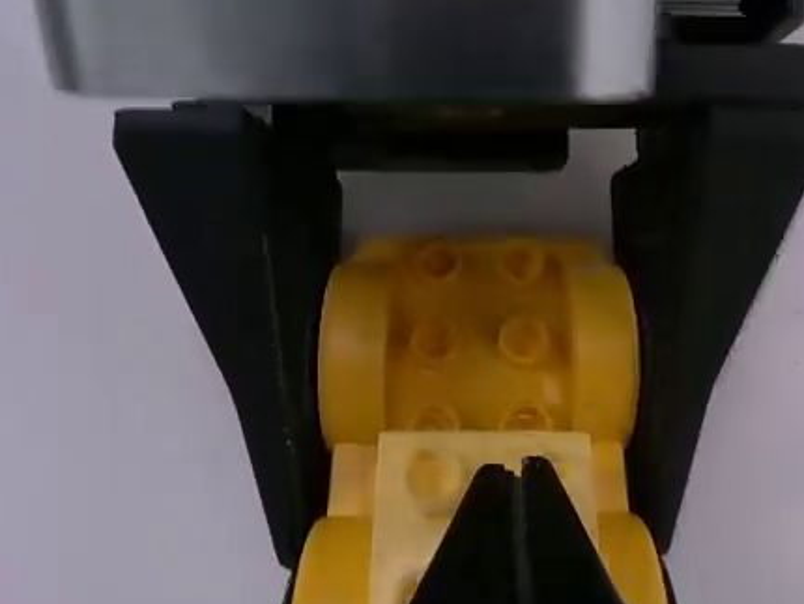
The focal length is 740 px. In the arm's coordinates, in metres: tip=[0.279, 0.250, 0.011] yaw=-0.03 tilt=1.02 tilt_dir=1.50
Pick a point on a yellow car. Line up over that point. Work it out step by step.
Yellow car: at (475, 365)
Going straight down, the gripper lands at: (498, 560)
Gap right in the picture ≈ -0.005 m
Gap up in the picture ≈ 0.026 m
Picture right, in the arm's axes = (cos(yaw), sin(yaw)) = (cos(-0.03), sin(-0.03)) = (1.000, -0.030)
Picture up, in the arm's axes = (-sin(yaw), cos(yaw)) = (0.030, 1.000)
Move = gap right * picture right + gap up * picture up = -0.005 * (1.000, -0.030) + 0.026 * (0.030, 1.000) = (-0.004, 0.026) m
Goal = tip + move = (0.279, 0.250) + (-0.004, 0.026) = (0.275, 0.276) m
Distance to move = sqrt((-0.004)^2 + 0.026^2) = 0.026 m
Lined up already (within 0.02 m)? 0.026 >= 0.02, so no
